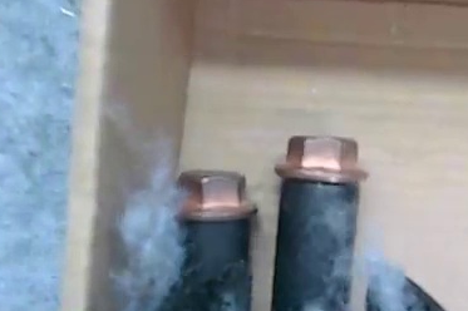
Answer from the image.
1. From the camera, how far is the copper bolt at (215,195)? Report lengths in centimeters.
Around 12.3 cm.
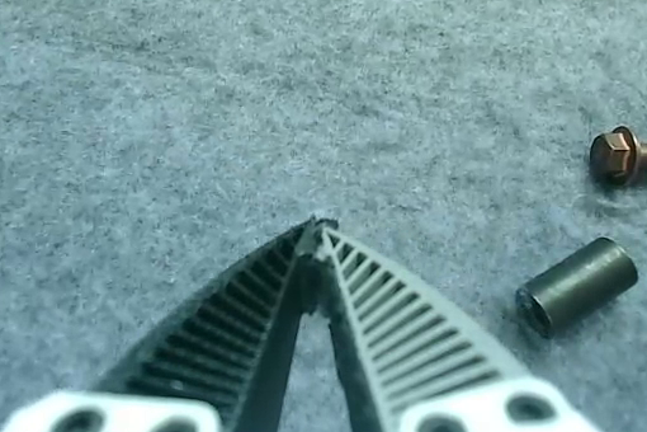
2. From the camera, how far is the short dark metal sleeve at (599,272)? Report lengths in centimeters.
Around 17.8 cm.
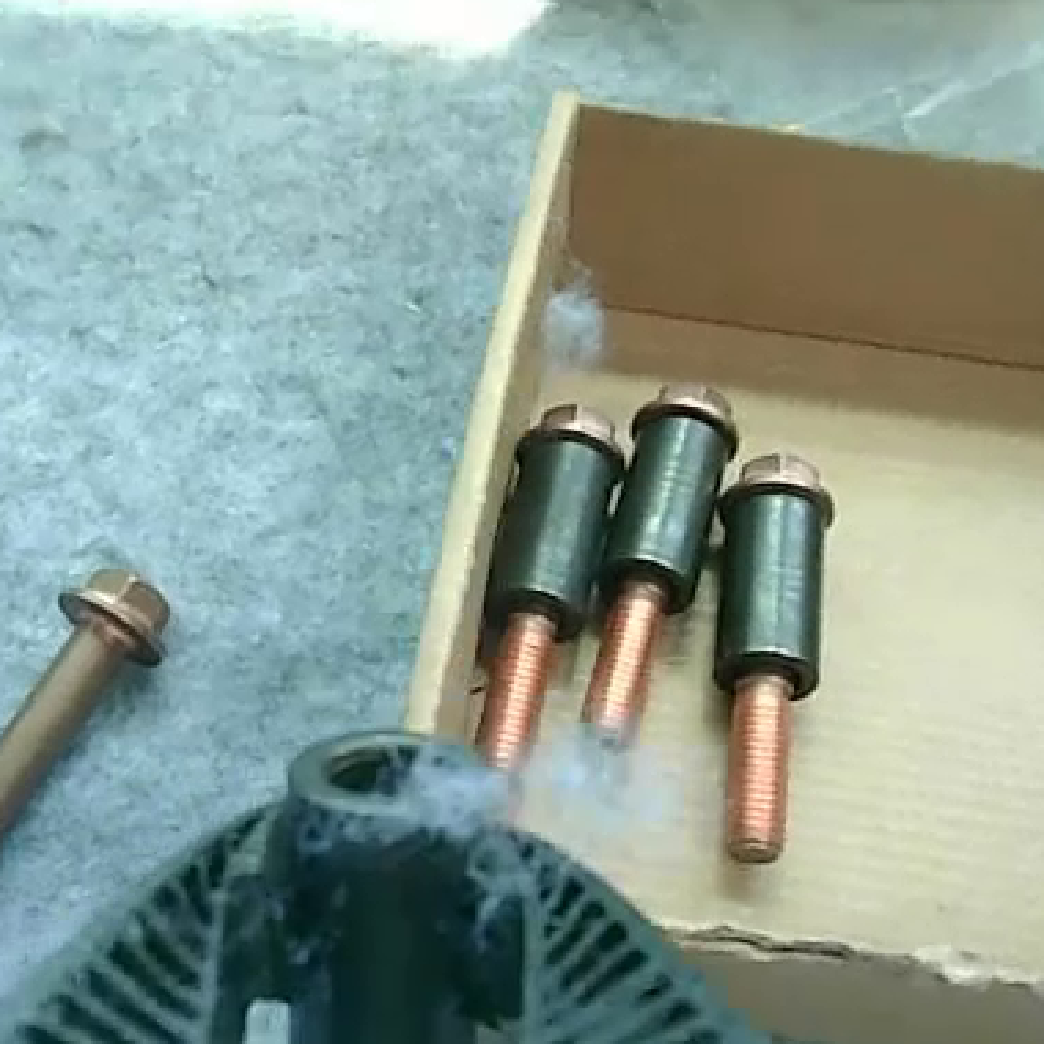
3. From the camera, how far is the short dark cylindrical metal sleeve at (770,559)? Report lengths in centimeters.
Around 21.5 cm.
